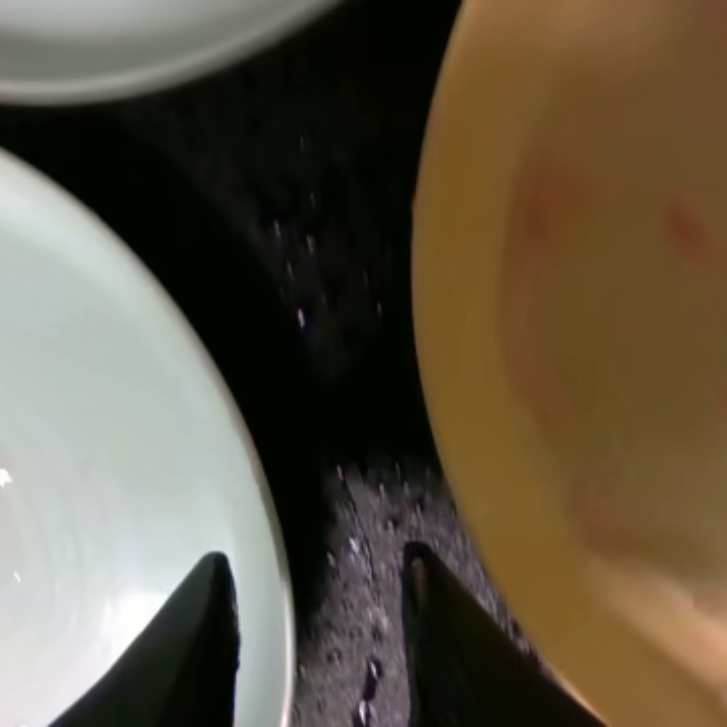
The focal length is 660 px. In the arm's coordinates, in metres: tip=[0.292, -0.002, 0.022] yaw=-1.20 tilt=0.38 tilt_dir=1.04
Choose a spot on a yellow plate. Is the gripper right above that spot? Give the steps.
Yellow plate: pixel (709, 303)
Spot straight below the gripper: (338, 524)
Error right in the image ≈ 0.058 m
Error up in the image ≈ 0.043 m
Image right, in the arm's axes = (cos(yaw), sin(yaw)) = (cos(-1.20), sin(-1.20)) = (0.362, -0.932)
Image up, in the arm's axes = (-sin(yaw), cos(yaw)) = (0.932, 0.362)
Move = error right × image right + error up × image up = 0.058 × (0.362, -0.932) + 0.043 × (0.932, 0.362) = (0.061, -0.038) m
New position = tip + move = (0.292, -0.002) + (0.061, -0.038) = (0.353, -0.040) m
Distance to move = √(0.061² + (-0.038)²) = 0.072 m
Lined up (within 0.02 m)? 0.072 ≥ 0.02, so no
